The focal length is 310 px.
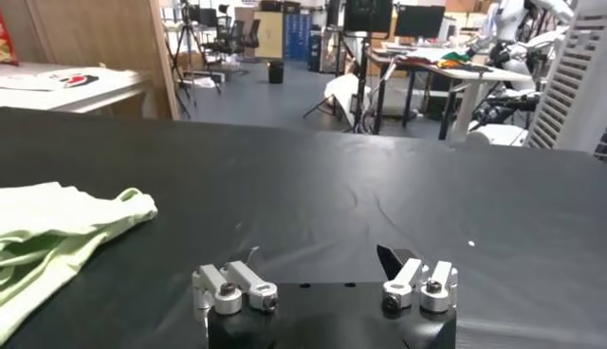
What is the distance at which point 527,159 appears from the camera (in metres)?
0.510

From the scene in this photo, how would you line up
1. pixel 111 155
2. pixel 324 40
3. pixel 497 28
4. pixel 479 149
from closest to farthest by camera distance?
pixel 111 155 → pixel 479 149 → pixel 497 28 → pixel 324 40

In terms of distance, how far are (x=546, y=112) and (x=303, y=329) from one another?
1.361 m

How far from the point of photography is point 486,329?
230 millimetres

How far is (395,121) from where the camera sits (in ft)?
11.092

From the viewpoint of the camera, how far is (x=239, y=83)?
4.894 metres

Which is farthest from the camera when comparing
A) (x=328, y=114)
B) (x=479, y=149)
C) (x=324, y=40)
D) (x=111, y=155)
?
(x=324, y=40)

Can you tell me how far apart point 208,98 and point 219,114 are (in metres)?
0.725

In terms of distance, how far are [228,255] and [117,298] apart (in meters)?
0.093

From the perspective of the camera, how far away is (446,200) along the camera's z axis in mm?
391

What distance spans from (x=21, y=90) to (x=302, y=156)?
826mm

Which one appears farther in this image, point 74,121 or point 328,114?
point 328,114

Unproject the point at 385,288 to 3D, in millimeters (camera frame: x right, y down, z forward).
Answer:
(41, 56, 159)

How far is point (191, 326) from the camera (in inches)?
8.93

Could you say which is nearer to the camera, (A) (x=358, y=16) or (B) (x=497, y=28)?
(A) (x=358, y=16)

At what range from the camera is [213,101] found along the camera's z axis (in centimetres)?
390.8

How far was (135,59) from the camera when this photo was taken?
137.9 centimetres

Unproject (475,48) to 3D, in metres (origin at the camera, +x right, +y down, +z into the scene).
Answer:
(1.361, -1.040, 2.468)

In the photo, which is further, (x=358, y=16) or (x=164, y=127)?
(x=358, y=16)

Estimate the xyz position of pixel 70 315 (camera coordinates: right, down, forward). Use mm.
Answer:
(-177, 102, 233)

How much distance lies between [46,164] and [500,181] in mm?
651

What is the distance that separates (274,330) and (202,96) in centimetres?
436.9

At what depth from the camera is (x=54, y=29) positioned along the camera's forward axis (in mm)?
1286
